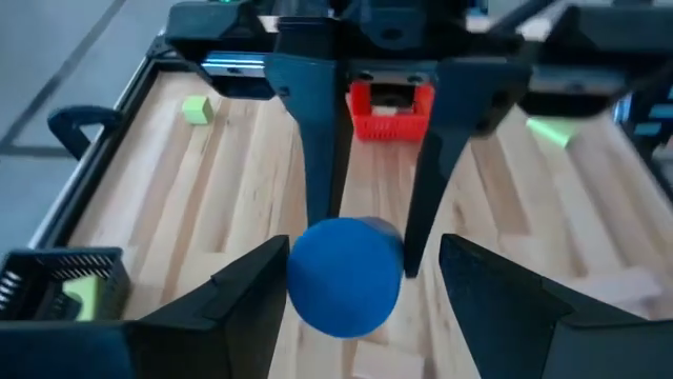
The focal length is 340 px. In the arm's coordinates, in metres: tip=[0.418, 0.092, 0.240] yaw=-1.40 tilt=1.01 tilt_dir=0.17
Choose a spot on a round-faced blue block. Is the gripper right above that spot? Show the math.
Round-faced blue block: at (344, 262)
Where the gripper would land: (370, 252)
Offset right in the image ≈ -0.009 m
Offset up in the image ≈ -0.010 m
Image right, in the arm's axes = (cos(yaw), sin(yaw)) = (cos(-1.40), sin(-1.40)) = (0.170, -0.985)
Image up, in the arm's axes = (-sin(yaw), cos(yaw)) = (0.985, 0.170)
Move = offset right · image right + offset up · image up = -0.009 · (0.170, -0.985) + (-0.010) · (0.985, 0.170) = (-0.011, 0.007) m
Target = tip + move = (0.418, 0.092) + (-0.011, 0.007) = (0.407, 0.099) m
Distance to move = √((-0.011)² + 0.007²) = 0.013 m
Lined up (within 0.02 m)? 0.013 < 0.02, so yes
